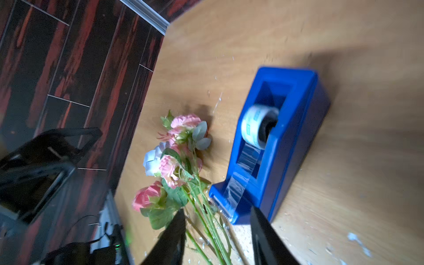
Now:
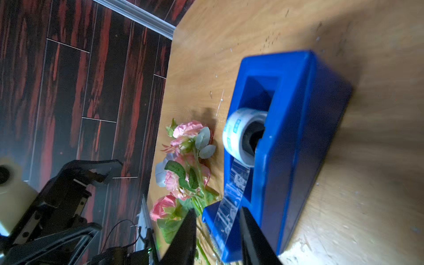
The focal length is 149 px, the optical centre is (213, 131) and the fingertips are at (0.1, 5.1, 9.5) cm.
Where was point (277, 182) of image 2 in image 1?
[278, 164]
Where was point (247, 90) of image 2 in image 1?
[261, 91]
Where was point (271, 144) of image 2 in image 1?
[282, 131]
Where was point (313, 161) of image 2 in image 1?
[301, 152]
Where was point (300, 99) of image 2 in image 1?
[304, 103]
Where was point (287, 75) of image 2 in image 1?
[297, 85]
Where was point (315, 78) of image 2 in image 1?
[314, 90]
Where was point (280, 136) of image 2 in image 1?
[288, 126]
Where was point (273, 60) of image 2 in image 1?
[286, 72]
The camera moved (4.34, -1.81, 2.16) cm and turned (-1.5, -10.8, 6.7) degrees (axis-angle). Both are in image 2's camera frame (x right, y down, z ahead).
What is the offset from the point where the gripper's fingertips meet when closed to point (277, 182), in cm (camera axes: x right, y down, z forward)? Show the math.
Match in image 1: (278, 164)
Lens distortion: small
With the camera's turn undone = (278, 164) rotated by (1.5, 10.8, -6.7) degrees = (318, 153)
Shift in x = 318 - 277 = 41 px
Pixels from centre = 318 - 213 = 105 px
Depth = (focal length * move right - pixels from centre * move ahead) / shift = (149 * 4.34 - 105 * 2.16) / 41 = (646.66 - 226.8) / 41 = 419.86 / 41 = 10.2 cm
Right of the camera: about 4.4 cm
Down from the camera: about 3.3 cm
Offset = (right, down, depth) - fingertips = (4.4, 3.3, 10.2) - (0.1, 5.1, 9.5) = (4.3, -1.8, 0.7) cm
Would the fingertips close on that exact spot? maybe
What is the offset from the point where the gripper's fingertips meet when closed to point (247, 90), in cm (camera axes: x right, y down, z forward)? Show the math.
Match in image 1: (261, 91)
Lens distortion: small
With the camera's turn undone = (261, 91) rotated by (1.5, 10.8, -6.7) degrees = (289, 76)
Shift in x = 289 - 247 = 42 px
Pixels from centre = 289 - 213 = 76 px
Depth = (focal length * move right - pixels from centre * move ahead) / shift = (149 * 4.34 - 76 * 2.16) / 42 = (646.66 - 164.16) / 42 = 482.5 / 42 = 11.5 cm
Right of the camera: about 2.6 cm
Down from the camera: about -3.0 cm
Offset = (right, down, depth) - fingertips = (2.6, -3.0, 11.5) - (0.1, 5.1, 9.5) = (2.5, -8.1, 2.0) cm
Would the fingertips close on that exact spot? no
